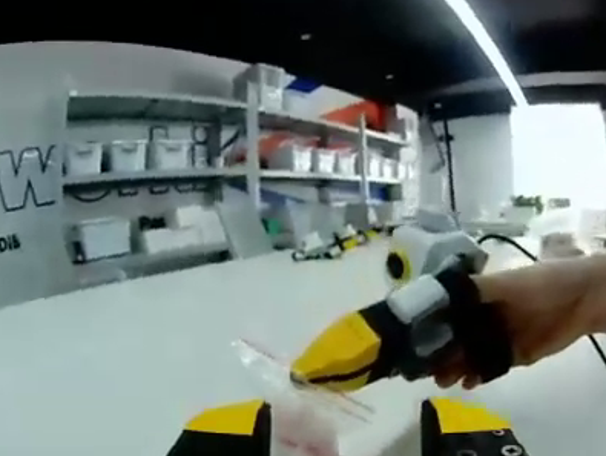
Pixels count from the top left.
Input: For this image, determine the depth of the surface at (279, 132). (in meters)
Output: Looks like 3.45 m.
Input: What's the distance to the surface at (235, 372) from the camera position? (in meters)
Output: Estimated at 0.35 m.
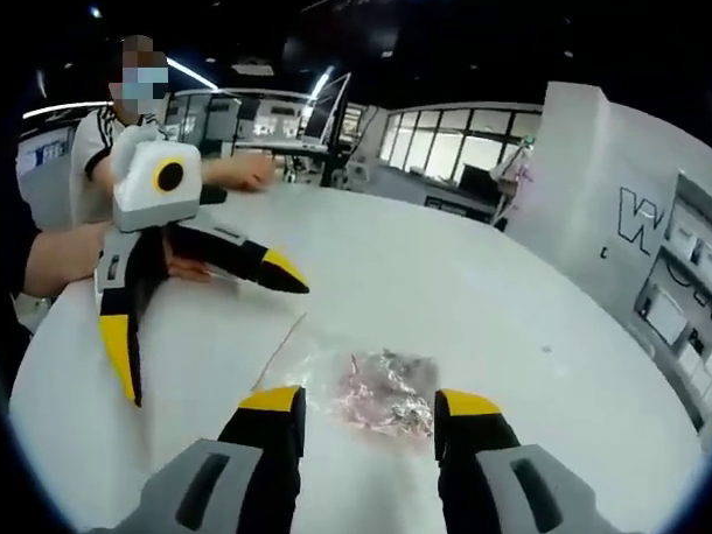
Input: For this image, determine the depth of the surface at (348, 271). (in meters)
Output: Looks like 0.32 m.
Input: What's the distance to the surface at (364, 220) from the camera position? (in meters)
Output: Estimated at 0.54 m.
